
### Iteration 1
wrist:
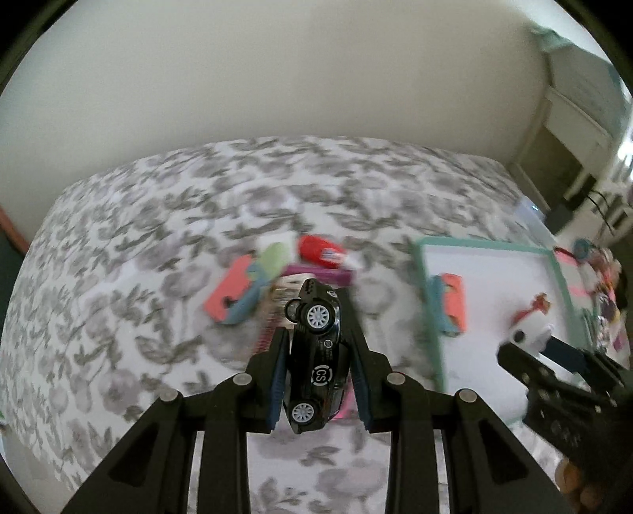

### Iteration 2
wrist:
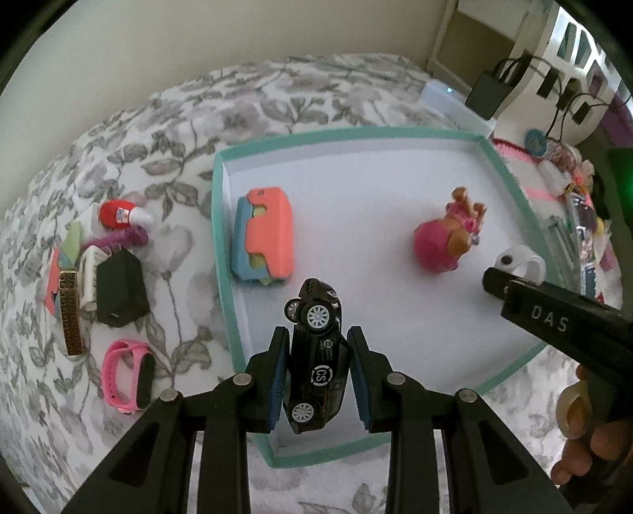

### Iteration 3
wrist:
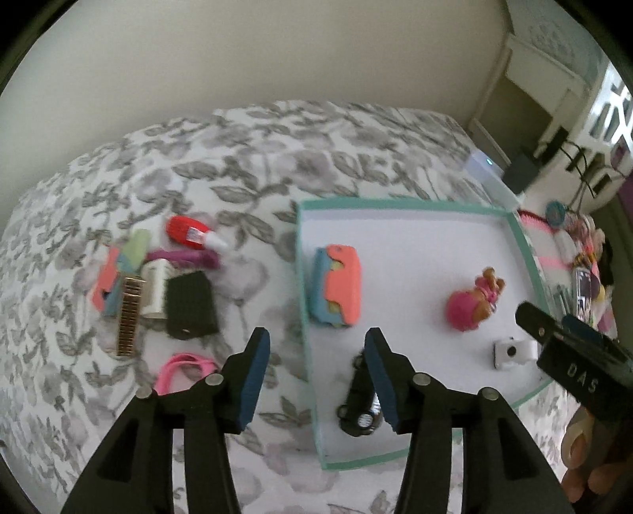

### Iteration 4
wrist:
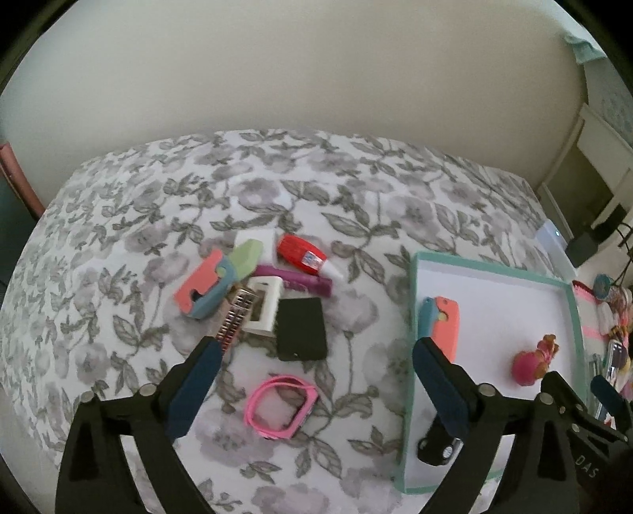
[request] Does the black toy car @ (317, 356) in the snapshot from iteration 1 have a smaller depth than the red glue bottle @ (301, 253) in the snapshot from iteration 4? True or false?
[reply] true
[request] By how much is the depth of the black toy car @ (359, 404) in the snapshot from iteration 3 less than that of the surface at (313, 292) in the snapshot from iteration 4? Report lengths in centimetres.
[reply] 8.9
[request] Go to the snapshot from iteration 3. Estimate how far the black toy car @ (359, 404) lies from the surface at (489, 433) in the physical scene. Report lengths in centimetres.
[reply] 12.0
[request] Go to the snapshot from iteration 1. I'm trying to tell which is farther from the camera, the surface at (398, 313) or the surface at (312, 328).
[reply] surface at (398, 313)
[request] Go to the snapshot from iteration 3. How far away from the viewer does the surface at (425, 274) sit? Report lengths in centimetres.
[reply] 23.1
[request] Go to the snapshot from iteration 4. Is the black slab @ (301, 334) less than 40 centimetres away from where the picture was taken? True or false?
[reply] true
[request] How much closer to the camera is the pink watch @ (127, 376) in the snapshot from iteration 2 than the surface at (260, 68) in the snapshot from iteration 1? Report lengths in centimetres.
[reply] 19.0
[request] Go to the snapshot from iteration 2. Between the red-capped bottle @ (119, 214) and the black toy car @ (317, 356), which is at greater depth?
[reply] red-capped bottle
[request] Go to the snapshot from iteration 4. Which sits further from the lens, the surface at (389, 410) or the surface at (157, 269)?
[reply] surface at (157, 269)
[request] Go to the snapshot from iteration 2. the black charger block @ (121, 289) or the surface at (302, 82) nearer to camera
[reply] black charger block @ (121, 289)
